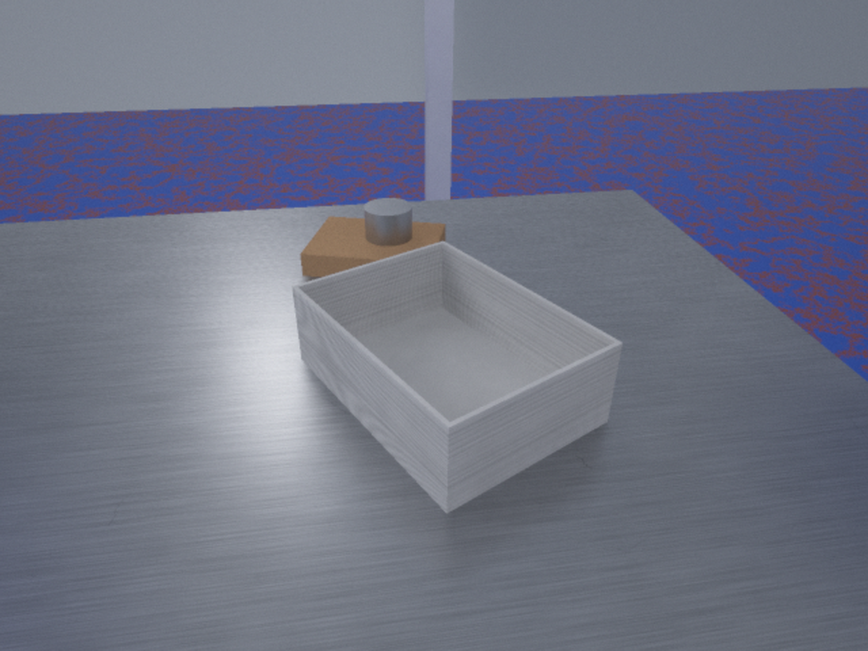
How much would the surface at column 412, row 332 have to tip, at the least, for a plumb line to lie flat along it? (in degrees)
~90 degrees
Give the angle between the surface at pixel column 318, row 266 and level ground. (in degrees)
~90 degrees
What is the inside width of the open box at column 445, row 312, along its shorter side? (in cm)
~9.9 centimetres
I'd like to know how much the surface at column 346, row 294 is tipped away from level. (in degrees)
~90 degrees
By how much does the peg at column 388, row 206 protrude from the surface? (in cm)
~2.4 centimetres
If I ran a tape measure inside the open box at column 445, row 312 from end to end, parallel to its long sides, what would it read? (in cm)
~13.9 centimetres
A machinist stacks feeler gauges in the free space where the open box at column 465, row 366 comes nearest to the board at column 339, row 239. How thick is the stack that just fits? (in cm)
~3.2 centimetres
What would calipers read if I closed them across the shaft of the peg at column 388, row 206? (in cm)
~3.6 centimetres
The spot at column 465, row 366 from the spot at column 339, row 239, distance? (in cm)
~16.9 centimetres
